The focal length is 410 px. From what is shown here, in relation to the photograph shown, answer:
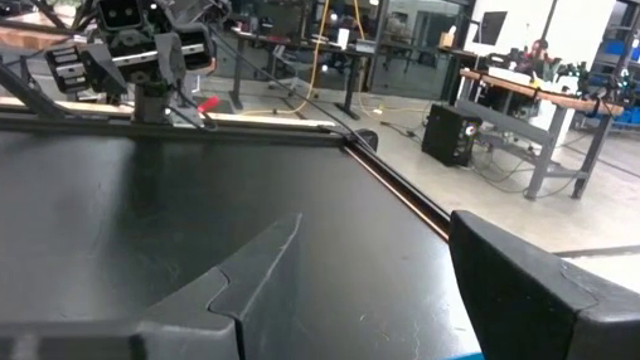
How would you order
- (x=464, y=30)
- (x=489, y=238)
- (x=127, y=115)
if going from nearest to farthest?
1. (x=489, y=238)
2. (x=127, y=115)
3. (x=464, y=30)

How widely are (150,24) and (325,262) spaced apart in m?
0.420

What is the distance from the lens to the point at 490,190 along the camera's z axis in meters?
3.114

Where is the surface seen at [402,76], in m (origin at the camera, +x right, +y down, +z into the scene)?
(1.041, -1.309, 5.052)

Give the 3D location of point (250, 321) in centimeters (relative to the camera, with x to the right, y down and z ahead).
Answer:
(-1.1, 2.2, 6.6)

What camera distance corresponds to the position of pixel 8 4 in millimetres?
1650

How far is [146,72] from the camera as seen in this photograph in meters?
0.541

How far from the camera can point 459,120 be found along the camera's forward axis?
3433 millimetres

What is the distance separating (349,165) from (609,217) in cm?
309.2

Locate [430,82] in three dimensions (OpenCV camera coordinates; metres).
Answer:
(1.421, -1.257, 5.146)

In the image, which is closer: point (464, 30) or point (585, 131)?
point (585, 131)

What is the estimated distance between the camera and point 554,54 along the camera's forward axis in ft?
11.236

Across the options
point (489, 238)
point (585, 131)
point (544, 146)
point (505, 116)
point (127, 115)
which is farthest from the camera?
point (585, 131)

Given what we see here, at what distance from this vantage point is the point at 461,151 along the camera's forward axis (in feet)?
11.518

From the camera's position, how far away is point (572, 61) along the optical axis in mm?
3327

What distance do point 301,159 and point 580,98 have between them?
2884mm

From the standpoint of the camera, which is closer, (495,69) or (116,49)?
(116,49)

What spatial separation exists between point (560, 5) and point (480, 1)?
62.57 inches

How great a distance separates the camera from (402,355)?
1.065 feet

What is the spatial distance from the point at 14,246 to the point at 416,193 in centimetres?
47.6

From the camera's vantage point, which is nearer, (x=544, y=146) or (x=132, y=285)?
(x=132, y=285)

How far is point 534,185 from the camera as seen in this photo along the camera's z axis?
305.2 cm

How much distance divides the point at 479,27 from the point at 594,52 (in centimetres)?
108.5
